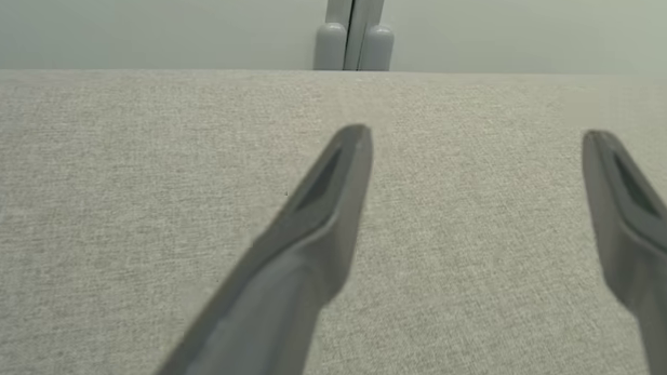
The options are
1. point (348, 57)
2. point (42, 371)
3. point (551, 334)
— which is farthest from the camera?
point (348, 57)

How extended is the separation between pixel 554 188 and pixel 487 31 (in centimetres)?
53.7

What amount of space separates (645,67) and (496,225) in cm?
79.7

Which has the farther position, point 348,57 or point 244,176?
point 348,57

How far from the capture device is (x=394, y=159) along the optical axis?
0.30 meters

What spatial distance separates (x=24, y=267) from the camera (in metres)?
0.23

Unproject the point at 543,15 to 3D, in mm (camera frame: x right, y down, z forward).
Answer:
(321, -267, 753)

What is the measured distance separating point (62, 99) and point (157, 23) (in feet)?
1.29

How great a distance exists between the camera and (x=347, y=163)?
9.4 centimetres

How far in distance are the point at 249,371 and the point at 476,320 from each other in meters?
0.17

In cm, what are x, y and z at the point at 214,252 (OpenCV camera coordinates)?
(-4.7, 2.6, 24.0)

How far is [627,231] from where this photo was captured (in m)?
0.07

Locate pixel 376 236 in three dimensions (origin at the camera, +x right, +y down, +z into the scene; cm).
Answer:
(2.1, 2.3, 25.5)

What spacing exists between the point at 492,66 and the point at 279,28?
339 mm

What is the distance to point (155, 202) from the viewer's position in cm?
26.0

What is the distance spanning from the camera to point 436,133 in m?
0.33

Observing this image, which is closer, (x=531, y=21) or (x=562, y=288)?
(x=562, y=288)

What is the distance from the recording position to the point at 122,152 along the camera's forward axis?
0.931 ft

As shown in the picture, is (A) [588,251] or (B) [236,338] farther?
(A) [588,251]

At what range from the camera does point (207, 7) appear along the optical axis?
0.67m

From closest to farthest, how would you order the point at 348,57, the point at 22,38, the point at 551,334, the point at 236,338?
the point at 236,338
the point at 551,334
the point at 22,38
the point at 348,57

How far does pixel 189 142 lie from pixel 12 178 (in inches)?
2.94

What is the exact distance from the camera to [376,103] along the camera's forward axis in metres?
0.35
